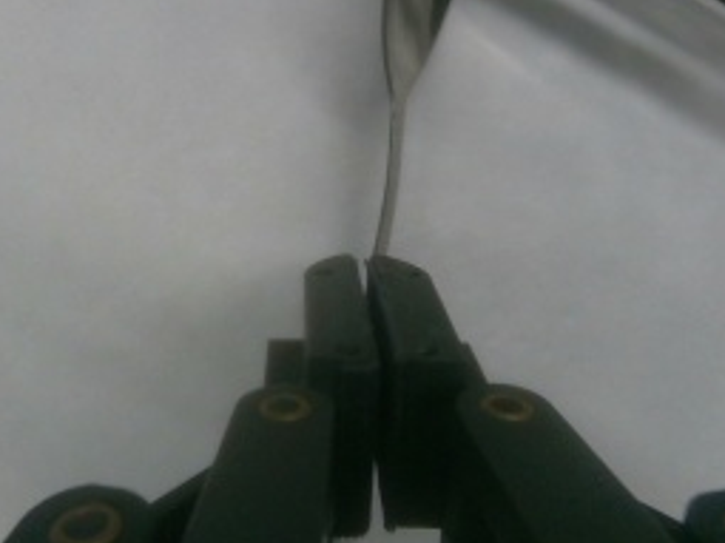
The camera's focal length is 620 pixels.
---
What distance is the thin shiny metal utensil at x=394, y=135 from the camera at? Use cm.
12.4cm
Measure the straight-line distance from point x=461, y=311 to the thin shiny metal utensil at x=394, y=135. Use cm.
3.8cm
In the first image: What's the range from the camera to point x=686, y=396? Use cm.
13.5cm
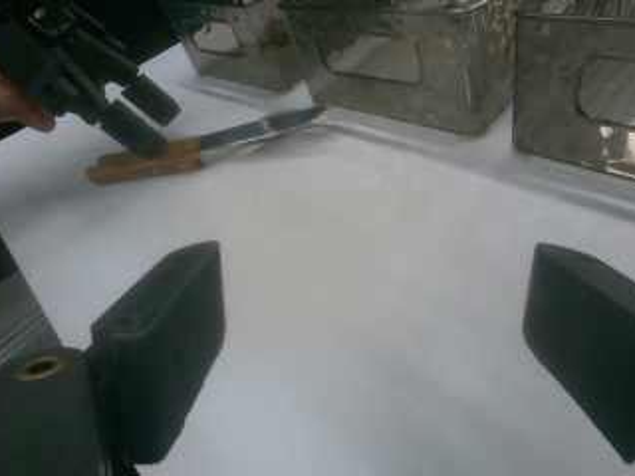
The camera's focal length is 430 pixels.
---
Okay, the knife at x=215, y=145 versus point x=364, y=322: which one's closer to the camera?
point x=364, y=322
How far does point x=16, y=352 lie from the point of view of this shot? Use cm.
117.8cm
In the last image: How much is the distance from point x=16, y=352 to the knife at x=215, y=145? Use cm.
118.5cm
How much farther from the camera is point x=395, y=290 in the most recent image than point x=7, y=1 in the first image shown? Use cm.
8.8cm
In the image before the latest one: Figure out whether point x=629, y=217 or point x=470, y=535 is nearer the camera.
point x=470, y=535
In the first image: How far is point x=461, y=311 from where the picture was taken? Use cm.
12.7cm
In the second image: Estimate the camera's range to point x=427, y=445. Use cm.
15.1cm
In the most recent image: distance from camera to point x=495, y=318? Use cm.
17.7cm
